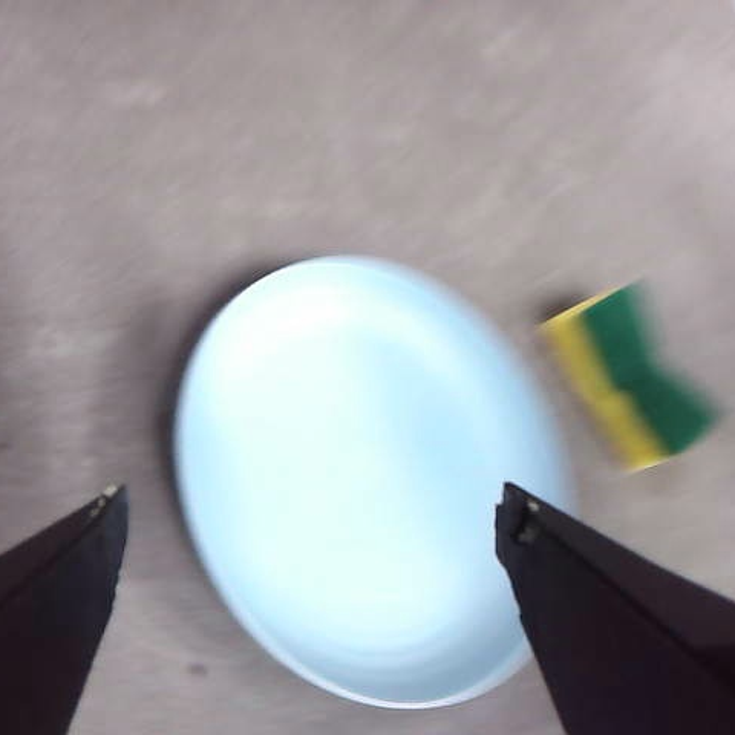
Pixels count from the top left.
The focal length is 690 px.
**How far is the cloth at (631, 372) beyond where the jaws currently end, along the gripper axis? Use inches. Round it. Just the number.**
11

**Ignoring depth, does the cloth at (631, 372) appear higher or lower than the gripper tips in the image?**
higher

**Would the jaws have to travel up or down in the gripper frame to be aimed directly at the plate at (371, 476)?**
down

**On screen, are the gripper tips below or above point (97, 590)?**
above

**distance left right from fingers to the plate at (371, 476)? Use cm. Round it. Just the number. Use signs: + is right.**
3

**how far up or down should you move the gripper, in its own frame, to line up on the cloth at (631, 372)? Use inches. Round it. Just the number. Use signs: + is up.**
-3

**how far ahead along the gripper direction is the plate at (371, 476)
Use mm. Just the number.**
176

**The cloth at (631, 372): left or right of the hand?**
right

